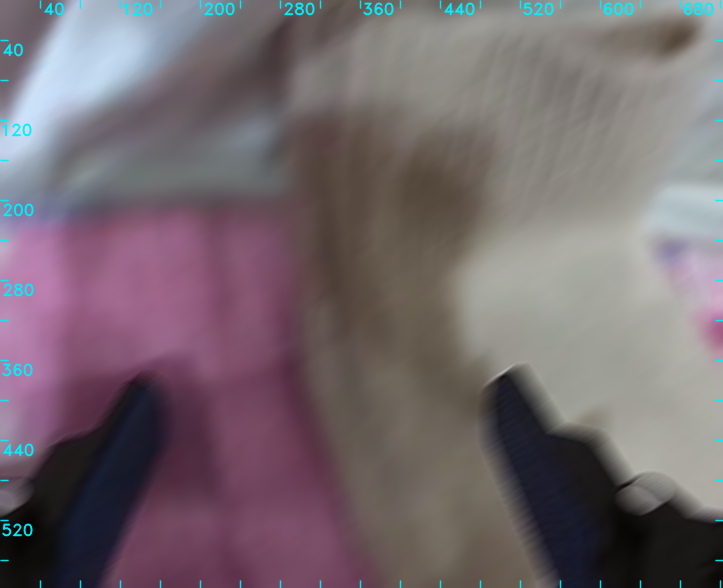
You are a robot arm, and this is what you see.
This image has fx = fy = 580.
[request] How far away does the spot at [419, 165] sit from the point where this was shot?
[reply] 11.3 centimetres
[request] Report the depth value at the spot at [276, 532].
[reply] 10.5 centimetres
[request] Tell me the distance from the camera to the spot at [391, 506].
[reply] 11.0 centimetres
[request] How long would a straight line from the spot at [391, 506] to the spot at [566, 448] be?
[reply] 3.9 centimetres
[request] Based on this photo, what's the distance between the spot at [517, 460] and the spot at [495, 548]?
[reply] 2.6 centimetres
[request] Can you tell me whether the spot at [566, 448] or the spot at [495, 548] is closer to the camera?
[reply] The spot at [566, 448]
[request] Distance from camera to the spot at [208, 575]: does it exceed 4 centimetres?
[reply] Yes
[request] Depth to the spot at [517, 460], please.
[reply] 10.0 centimetres
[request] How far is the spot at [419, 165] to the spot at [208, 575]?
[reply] 9.0 centimetres
